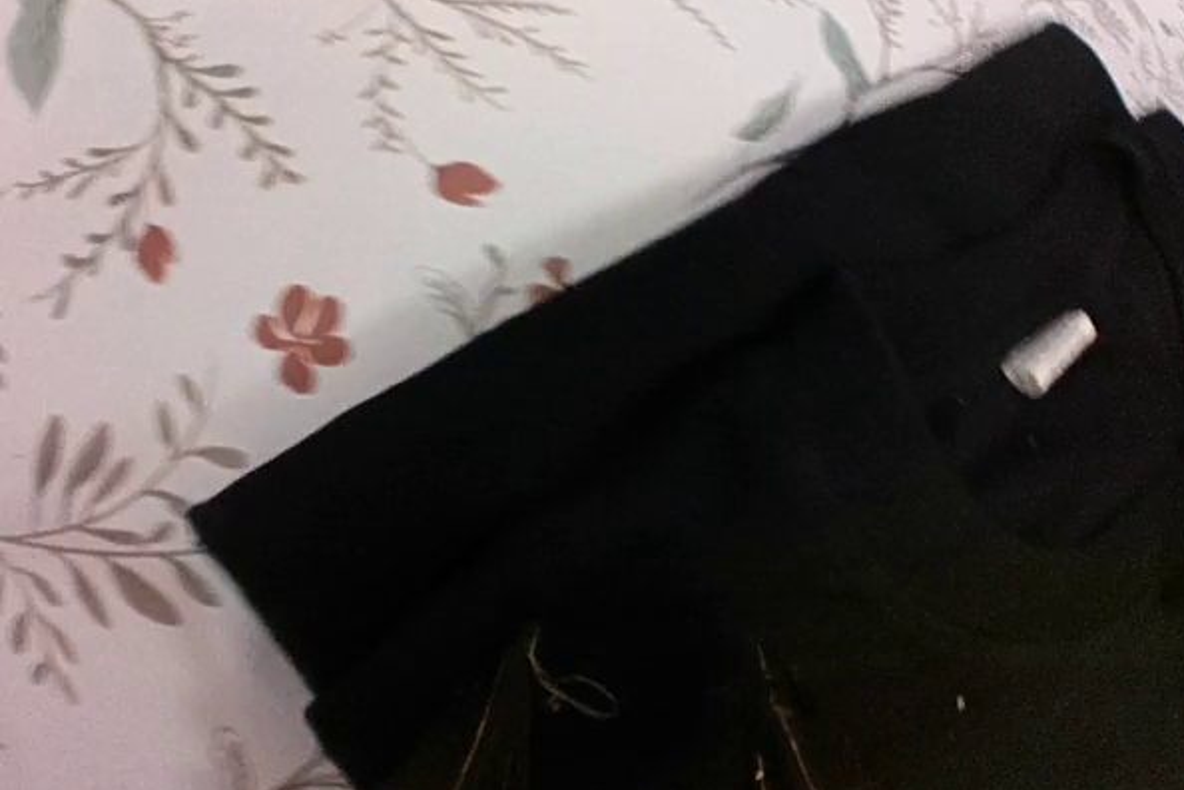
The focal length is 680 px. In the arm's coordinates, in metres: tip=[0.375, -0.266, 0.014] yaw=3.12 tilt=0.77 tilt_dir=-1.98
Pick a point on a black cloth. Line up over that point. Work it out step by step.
Black cloth: at (728, 535)
Where the gripper would land: (627, 665)
Error right in the picture ≈ 0.017 m
Error up in the picture ≈ 0.020 m
Picture right, in the arm's axes = (cos(yaw), sin(yaw)) = (cos(3.12), sin(3.12)) = (-1.000, 0.022)
Picture up, in the arm's axes = (-sin(yaw), cos(yaw)) = (-0.022, -1.000)
Move = error right · picture right + error up · picture up = 0.017 · (-1.000, 0.022) + 0.020 · (-0.022, -1.000) = (-0.017, -0.020) m
Goal = tip + move = (0.375, -0.266) + (-0.017, -0.020) = (0.358, -0.286) m
Length of the move = √((-0.017)² + (-0.020)²) = 0.026 m
Already lined up (within 0.02 m)? 0.026 ≥ 0.02, so no
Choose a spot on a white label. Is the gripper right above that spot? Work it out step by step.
White label: at (1047, 354)
Where the gripper would land: (627, 665)
Error right in the picture ≈ 0.109 m
Error up in the picture ≈ 0.056 m
Picture right, in the arm's axes = (cos(yaw), sin(yaw)) = (cos(3.12), sin(3.12)) = (-1.000, 0.022)
Picture up, in the arm's axes = (-sin(yaw), cos(yaw)) = (-0.022, -1.000)
Move = error right · picture right + error up · picture up = 0.109 · (-1.000, 0.022) + 0.056 · (-0.022, -1.000) = (-0.110, -0.054) m
Goal = tip + move = (0.375, -0.266) + (-0.110, -0.054) = (0.265, -0.320) m
Length of the move = √((-0.110)² + (-0.054)²) = 0.123 m
Lined up (within 0.02 m)? 0.123 ≥ 0.02, so no
